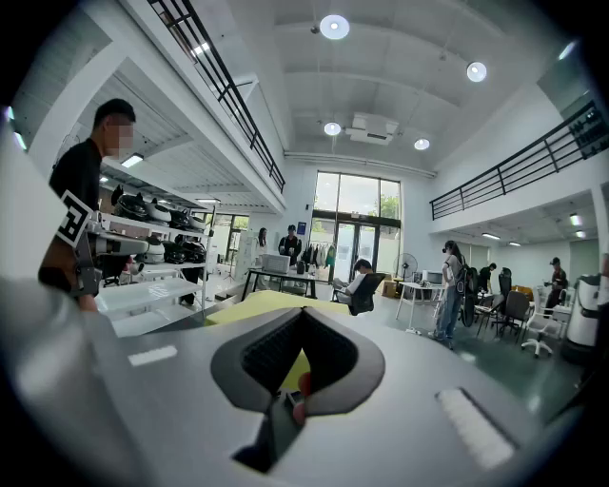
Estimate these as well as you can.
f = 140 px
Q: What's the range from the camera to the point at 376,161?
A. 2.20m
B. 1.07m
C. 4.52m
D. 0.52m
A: C
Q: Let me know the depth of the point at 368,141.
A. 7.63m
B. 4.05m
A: B
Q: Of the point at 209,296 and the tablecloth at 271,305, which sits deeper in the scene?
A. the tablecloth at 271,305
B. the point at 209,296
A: B
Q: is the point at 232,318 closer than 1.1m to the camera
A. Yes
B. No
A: A
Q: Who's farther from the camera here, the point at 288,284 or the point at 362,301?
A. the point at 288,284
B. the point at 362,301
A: A
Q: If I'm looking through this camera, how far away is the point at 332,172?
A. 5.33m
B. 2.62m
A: A
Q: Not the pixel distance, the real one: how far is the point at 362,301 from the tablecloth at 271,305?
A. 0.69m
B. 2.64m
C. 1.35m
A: C
